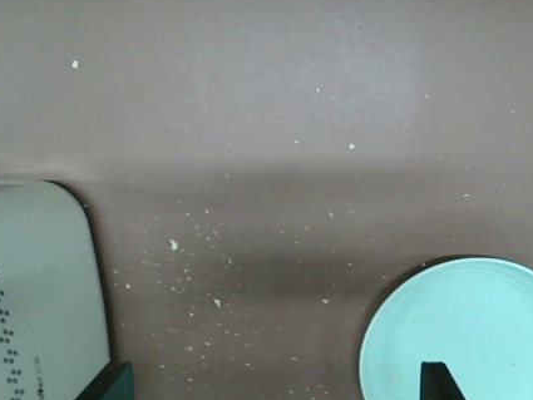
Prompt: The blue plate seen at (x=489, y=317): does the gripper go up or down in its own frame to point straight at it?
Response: Down

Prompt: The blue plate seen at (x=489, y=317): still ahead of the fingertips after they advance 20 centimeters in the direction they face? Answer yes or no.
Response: Yes

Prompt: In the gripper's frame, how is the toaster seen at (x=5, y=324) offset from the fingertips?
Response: Left 17.7 centimeters; down 3.3 centimeters; forward 13.0 centimeters

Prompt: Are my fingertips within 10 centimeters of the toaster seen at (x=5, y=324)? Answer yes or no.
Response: No

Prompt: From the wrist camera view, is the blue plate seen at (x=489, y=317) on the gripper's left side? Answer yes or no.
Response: No

